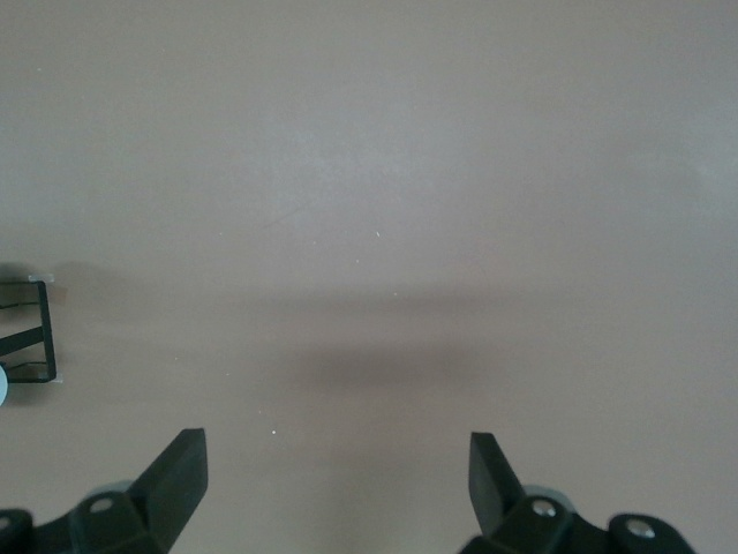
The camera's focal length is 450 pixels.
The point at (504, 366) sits 0.593 m from the camera.
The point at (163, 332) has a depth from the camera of 0.578 m.
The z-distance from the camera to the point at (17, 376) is 0.576 m.
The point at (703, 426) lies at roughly 0.610 m from the camera.
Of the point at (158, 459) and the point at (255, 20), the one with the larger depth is the point at (255, 20).
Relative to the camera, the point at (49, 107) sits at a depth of 0.538 m.
